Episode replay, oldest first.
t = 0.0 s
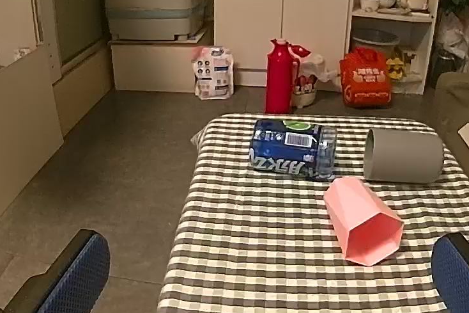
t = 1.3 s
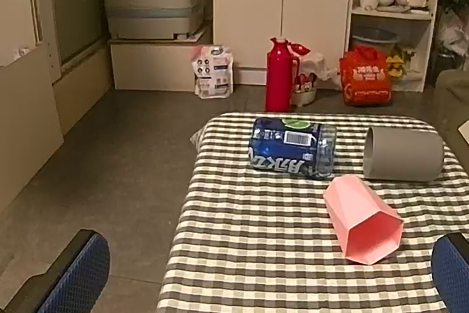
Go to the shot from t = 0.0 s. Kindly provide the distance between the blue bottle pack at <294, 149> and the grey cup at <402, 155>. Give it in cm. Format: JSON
{"value_cm": 14.4}
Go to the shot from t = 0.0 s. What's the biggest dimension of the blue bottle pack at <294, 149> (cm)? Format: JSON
{"value_cm": 11.2}
